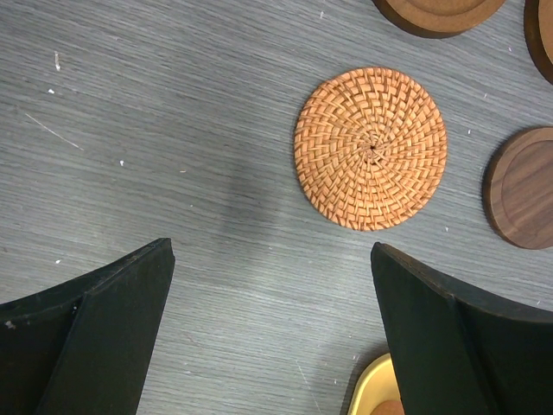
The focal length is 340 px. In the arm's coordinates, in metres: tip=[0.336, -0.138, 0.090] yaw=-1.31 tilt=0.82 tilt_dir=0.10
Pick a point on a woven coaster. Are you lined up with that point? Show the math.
Woven coaster: pixel (371, 142)
Where the gripper would land if it went straight down: (252, 226)
Offset right in the picture ≈ 0.077 m
Offset up in the picture ≈ 0.056 m
Picture right, in the arm's axes = (cos(yaw), sin(yaw)) = (cos(-1.31), sin(-1.31)) = (0.258, -0.966)
Picture up, in the arm's axes = (-sin(yaw), cos(yaw)) = (0.966, 0.258)
Move = offset right · picture right + offset up · picture up = 0.077 · (0.258, -0.966) + 0.056 · (0.966, 0.258) = (0.074, -0.060) m
New position = tip + move = (0.336, -0.138) + (0.074, -0.060) = (0.410, -0.198) m
Length of the move = √(0.074² + (-0.060)²) = 0.095 m
Lined up (within 0.02 m)? 0.095 ≥ 0.02, so no
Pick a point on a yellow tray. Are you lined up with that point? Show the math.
Yellow tray: pixel (377, 388)
Where the gripper would land if it went straight down: (252, 226)
Offset right in the picture ≈ 0.089 m
Offset up in the picture ≈ -0.117 m
Picture right, in the arm's axes = (cos(yaw), sin(yaw)) = (cos(-1.31), sin(-1.31)) = (0.258, -0.966)
Picture up, in the arm's axes = (-sin(yaw), cos(yaw)) = (0.966, 0.258)
Move = offset right · picture right + offset up · picture up = 0.089 · (0.258, -0.966) + (-0.117) · (0.966, 0.258) = (-0.090, -0.116) m
New position = tip + move = (0.336, -0.138) + (-0.090, -0.116) = (0.246, -0.254) m
Length of the move = √((-0.090)² + (-0.116)²) = 0.147 m
Lined up (within 0.02 m)? 0.147 ≥ 0.02, so no
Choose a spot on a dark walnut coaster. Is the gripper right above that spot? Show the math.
Dark walnut coaster: pixel (517, 190)
Where the gripper would land if it went straight down: (252, 226)
Offset right in the picture ≈ 0.189 m
Offset up in the picture ≈ 0.025 m
Picture right, in the arm's axes = (cos(yaw), sin(yaw)) = (cos(-1.31), sin(-1.31)) = (0.258, -0.966)
Picture up, in the arm's axes = (-sin(yaw), cos(yaw)) = (0.966, 0.258)
Move = offset right · picture right + offset up · picture up = 0.189 · (0.258, -0.966) + 0.025 · (0.966, 0.258) = (0.073, -0.176) m
New position = tip + move = (0.336, -0.138) + (0.073, -0.176) = (0.409, -0.314) m
Length of the move = √(0.073² + (-0.176)²) = 0.191 m
Lined up (within 0.02 m)? 0.191 ≥ 0.02, so no
